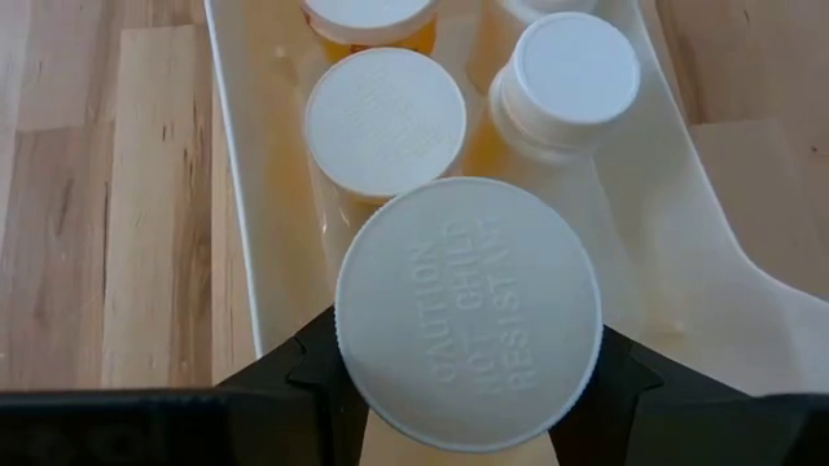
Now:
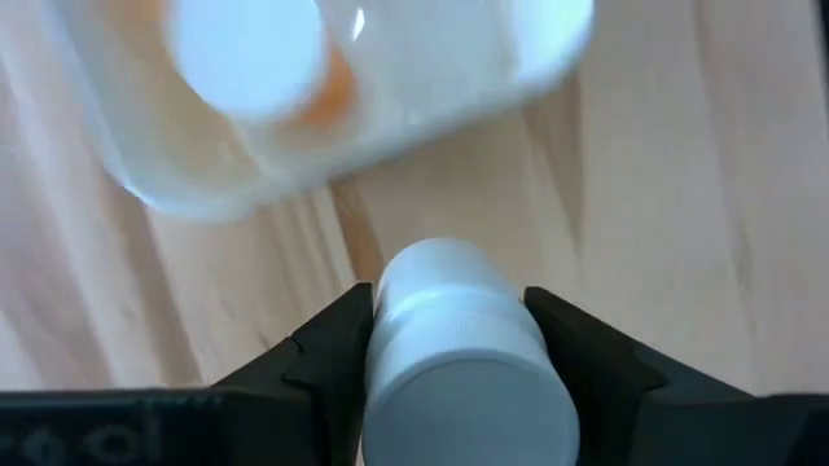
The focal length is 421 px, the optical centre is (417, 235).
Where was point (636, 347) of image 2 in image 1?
on the gripper
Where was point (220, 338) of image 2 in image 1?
out of view
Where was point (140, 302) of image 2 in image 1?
out of view
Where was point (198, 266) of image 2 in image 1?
out of view
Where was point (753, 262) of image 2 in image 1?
out of view
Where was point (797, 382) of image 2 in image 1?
out of view
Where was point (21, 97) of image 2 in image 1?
[116, 300]
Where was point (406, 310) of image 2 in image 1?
moved
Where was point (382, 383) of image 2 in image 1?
moved
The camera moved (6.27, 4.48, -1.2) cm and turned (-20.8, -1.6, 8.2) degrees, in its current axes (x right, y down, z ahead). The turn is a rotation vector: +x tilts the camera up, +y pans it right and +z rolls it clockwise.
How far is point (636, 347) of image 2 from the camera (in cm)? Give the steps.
In image 1: it moves with the camera, so can't triangulate
Estimated depth ≈ 7.3 cm
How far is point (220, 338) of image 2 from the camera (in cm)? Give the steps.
In image 1: out of view, so can't triangulate
Estimated depth ≈ 21.0 cm
